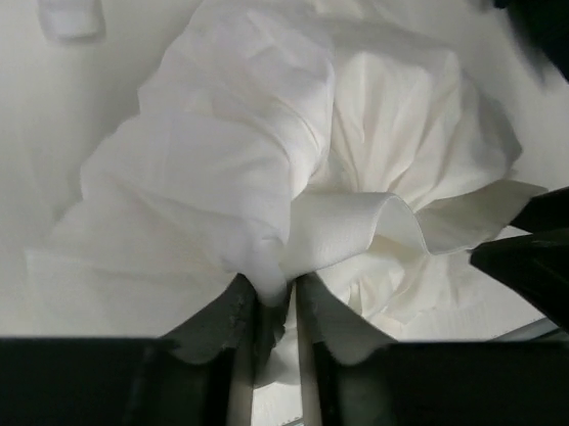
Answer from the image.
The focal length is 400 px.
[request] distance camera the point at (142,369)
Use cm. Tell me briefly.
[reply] About 3.3 cm from the camera.
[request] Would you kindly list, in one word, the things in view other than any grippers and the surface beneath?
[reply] Fabric
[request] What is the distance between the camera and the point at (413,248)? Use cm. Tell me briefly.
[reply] The point at (413,248) sits about 21.3 cm away.
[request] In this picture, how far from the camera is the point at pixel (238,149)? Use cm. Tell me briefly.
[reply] Estimated at 14.9 cm.
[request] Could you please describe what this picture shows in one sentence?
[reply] Dark gripper jaws at the bottom of the view are at a crumpled piece of thin white fabric lying on a pale surface, with another dark gripper-like shape reaching in from the right.
